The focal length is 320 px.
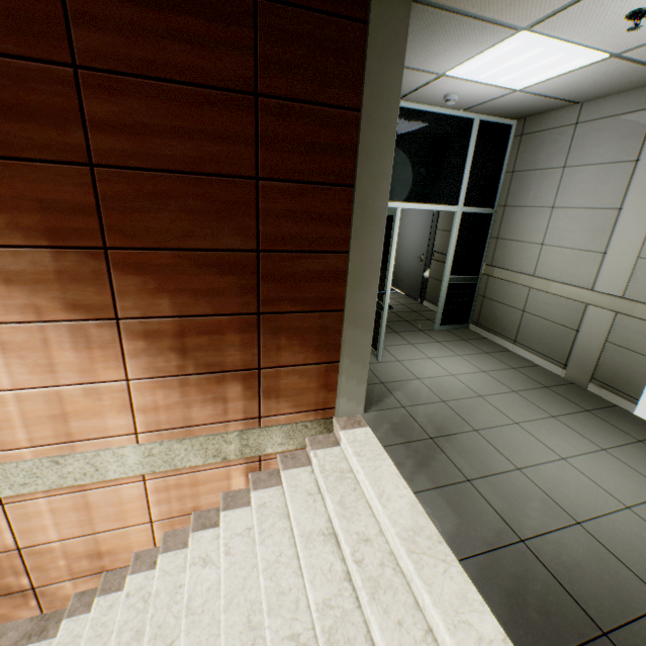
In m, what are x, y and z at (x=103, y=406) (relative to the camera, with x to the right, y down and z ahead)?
(-1.70, 0.65, 2.52)

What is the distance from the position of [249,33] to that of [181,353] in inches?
86.4

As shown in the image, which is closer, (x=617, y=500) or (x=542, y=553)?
(x=542, y=553)

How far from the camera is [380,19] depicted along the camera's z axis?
2.13 m

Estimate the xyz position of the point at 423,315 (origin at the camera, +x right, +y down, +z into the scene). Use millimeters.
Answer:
(1997, -142, 6441)

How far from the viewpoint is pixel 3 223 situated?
196 cm

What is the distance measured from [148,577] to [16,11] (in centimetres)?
405

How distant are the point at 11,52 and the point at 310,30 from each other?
5.50 feet

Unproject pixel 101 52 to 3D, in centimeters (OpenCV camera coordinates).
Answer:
(-125, -153, 183)

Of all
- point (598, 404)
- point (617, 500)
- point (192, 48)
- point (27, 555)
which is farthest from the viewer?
point (598, 404)

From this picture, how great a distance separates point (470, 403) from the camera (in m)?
3.56

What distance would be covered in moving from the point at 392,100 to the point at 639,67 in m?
2.52

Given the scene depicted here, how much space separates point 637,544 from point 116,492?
12.8ft

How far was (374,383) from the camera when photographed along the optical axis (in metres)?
3.85

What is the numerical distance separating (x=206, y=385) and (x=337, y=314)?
1251mm

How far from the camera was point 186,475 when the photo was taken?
2.95m

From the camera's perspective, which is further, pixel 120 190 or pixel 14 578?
pixel 14 578

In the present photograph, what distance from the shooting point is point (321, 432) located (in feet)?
10.5

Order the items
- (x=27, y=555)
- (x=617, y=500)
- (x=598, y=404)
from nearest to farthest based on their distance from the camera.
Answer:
(x=617, y=500), (x=27, y=555), (x=598, y=404)

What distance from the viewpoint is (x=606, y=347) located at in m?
3.80

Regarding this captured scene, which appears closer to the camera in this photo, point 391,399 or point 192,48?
point 192,48

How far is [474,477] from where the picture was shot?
8.41 feet

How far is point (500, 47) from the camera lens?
2.71 meters
